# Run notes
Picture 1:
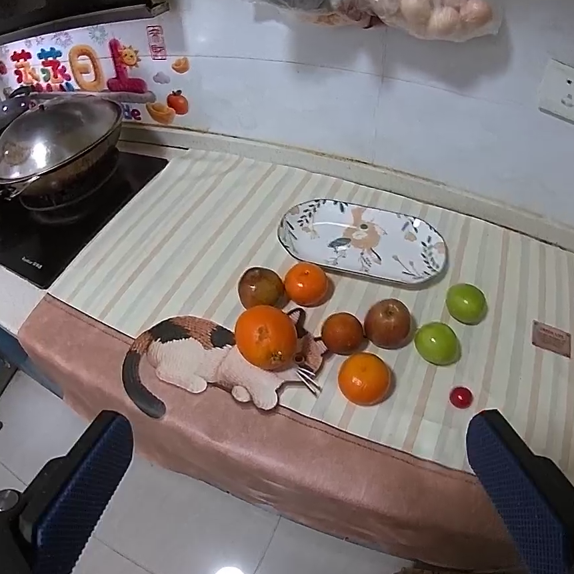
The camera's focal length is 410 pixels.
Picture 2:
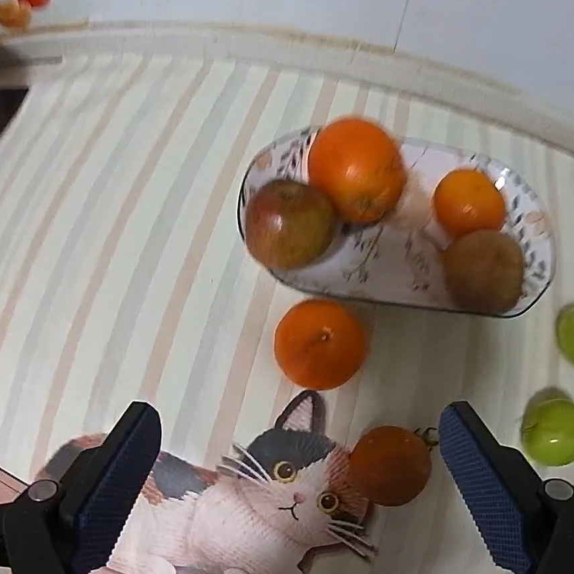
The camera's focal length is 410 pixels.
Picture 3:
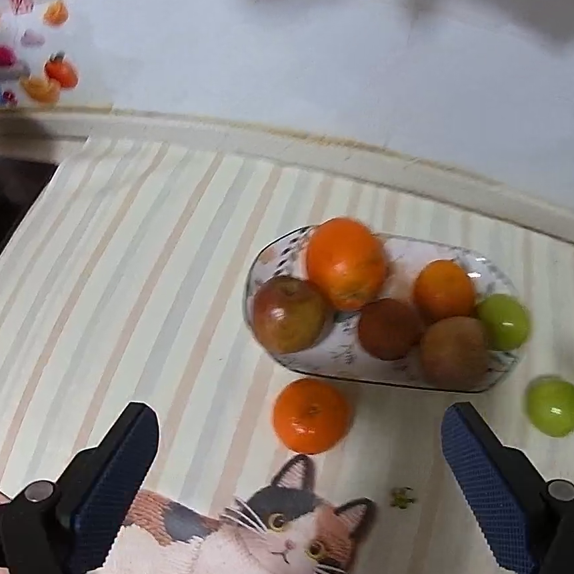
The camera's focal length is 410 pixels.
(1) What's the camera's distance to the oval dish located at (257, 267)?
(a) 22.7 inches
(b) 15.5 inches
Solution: (b) 15.5 inches
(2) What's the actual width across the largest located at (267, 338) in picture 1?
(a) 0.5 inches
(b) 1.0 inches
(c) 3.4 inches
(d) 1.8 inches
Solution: (c) 3.4 inches
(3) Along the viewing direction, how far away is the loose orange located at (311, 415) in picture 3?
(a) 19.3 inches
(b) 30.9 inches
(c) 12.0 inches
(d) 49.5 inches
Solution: (c) 12.0 inches
